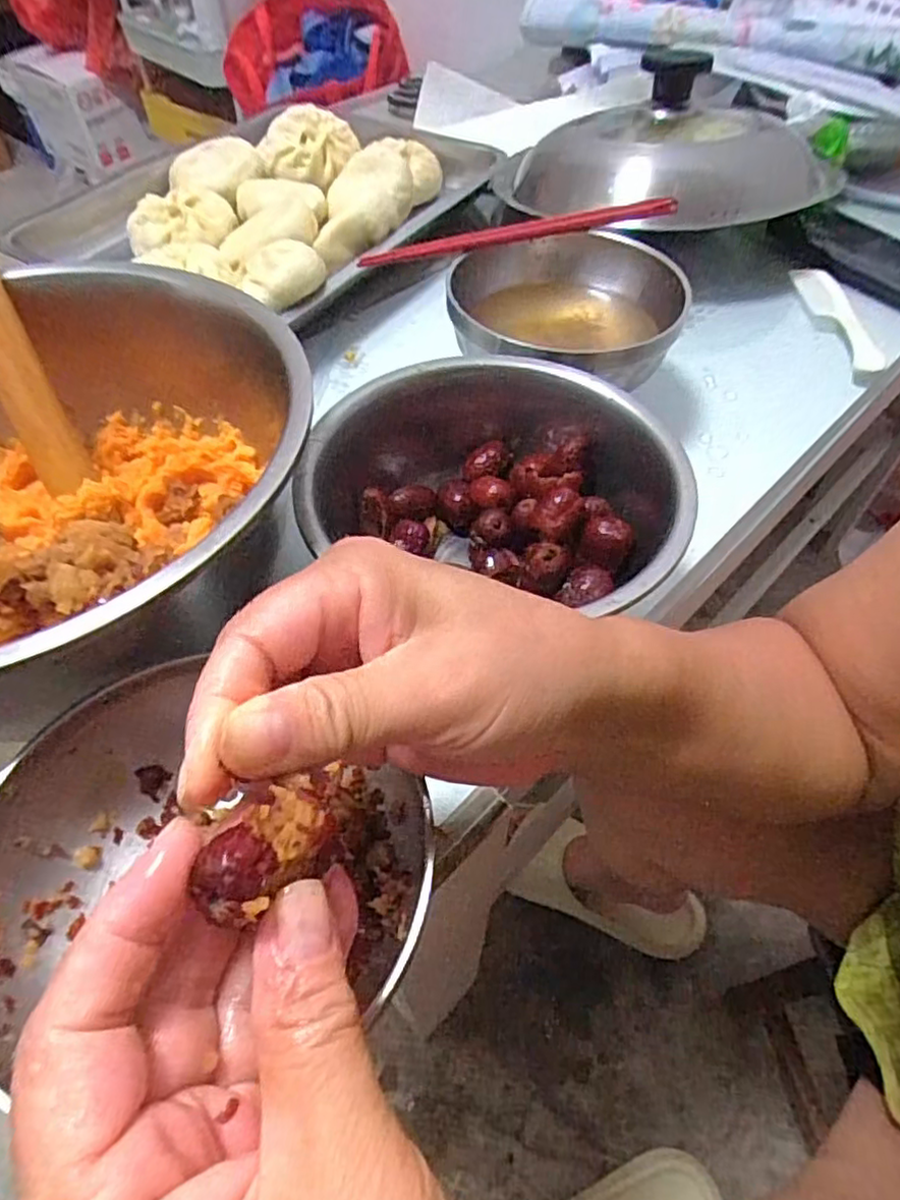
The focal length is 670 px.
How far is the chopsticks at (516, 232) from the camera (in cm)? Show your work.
Opposite edges: (358, 262), (676, 202)
Real size ≈ 22.6 cm
Size in the image = sqrt((676 - 358)^2 + (262 - 202)^2) = 324 px
Depth = focal length * real size / size in the image = 670 * 22.6 / 324 = 46.7 cm
